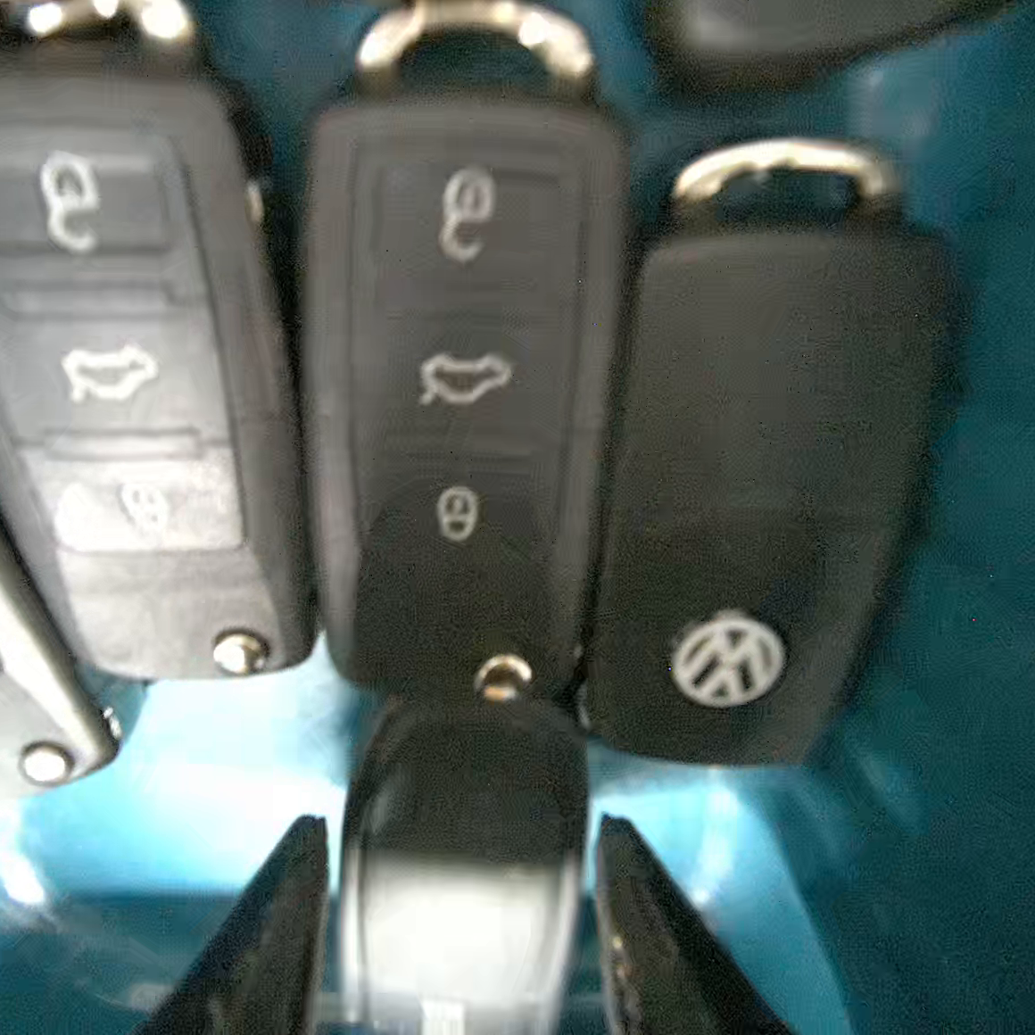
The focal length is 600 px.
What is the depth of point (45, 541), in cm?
6.6
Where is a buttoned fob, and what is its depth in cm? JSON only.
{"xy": [462, 382], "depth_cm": 5.9}
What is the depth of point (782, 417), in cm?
6.0
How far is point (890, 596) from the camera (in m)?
0.070
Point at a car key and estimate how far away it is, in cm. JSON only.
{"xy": [467, 855], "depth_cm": 7.7}
